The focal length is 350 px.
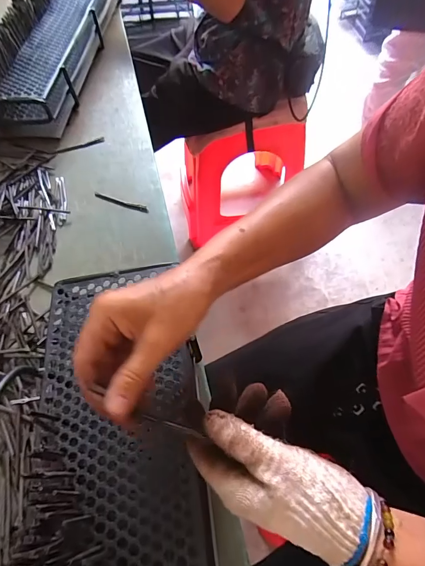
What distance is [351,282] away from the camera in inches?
46.93

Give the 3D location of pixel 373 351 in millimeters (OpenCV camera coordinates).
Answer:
(197, 84, 427)

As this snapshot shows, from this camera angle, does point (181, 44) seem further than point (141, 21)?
No

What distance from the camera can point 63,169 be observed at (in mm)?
595

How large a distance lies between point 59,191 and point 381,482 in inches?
23.60

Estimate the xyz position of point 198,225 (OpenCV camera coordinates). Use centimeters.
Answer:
(-4.7, -18.9, 114.6)

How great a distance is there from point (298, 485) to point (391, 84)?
1.324 m

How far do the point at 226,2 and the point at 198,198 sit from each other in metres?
0.498

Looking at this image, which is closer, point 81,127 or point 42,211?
point 42,211

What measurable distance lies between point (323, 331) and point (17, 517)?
1.301 feet

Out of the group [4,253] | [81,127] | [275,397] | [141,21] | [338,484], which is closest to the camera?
[338,484]

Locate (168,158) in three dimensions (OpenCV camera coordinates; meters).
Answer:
(-0.183, -0.515, 1.438)

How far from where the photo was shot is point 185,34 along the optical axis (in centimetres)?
98.8

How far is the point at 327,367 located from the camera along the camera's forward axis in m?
0.445

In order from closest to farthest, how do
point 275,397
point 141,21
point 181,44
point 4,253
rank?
point 275,397
point 4,253
point 181,44
point 141,21

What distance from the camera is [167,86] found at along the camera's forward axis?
2.529ft

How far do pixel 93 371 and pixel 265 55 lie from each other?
2.469ft

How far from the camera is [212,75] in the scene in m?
0.767

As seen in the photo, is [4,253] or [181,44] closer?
[4,253]

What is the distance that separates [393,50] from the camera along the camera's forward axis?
106.5 cm

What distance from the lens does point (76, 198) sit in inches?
22.03

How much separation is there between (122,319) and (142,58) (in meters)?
1.069

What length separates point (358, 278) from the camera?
3.920 ft
